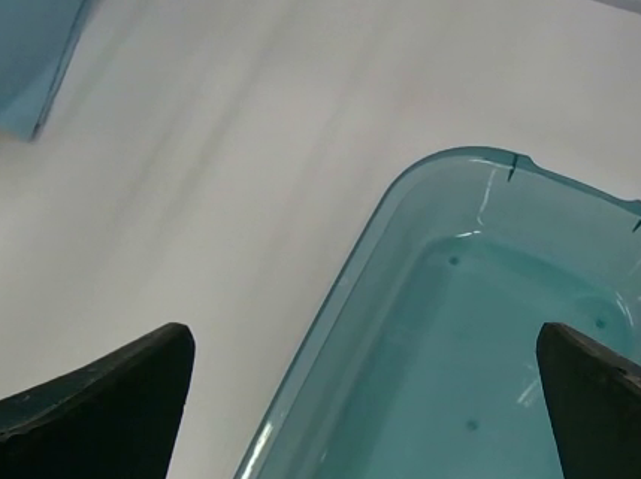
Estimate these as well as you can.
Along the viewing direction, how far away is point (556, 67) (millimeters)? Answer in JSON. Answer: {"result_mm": 553}
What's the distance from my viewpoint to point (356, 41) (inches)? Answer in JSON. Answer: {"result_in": 23.0}
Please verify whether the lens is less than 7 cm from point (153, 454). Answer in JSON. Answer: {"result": false}
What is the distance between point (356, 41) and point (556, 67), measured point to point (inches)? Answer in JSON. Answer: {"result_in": 7.8}
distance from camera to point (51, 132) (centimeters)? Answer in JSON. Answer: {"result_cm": 57.1}
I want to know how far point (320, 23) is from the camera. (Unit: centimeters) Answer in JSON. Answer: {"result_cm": 59.8}
